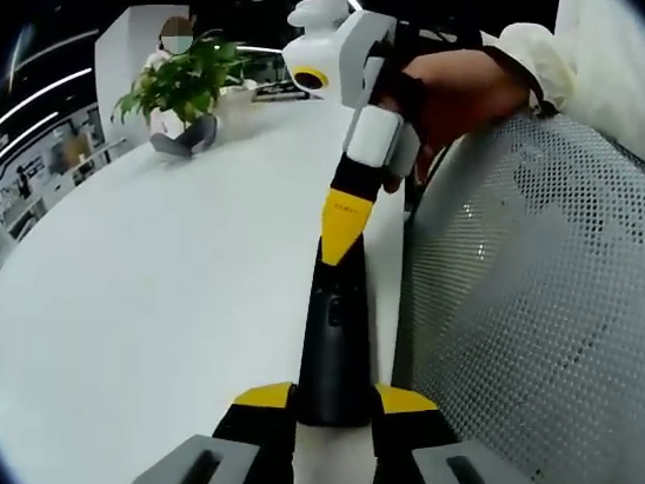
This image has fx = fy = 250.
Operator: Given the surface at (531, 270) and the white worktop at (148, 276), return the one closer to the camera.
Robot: surface at (531, 270)
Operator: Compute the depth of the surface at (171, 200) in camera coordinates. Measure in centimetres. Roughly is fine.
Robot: 32
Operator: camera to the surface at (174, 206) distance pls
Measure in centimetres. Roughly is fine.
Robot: 30
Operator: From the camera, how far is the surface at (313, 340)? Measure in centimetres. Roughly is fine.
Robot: 12
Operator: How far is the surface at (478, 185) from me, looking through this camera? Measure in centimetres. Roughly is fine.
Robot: 15
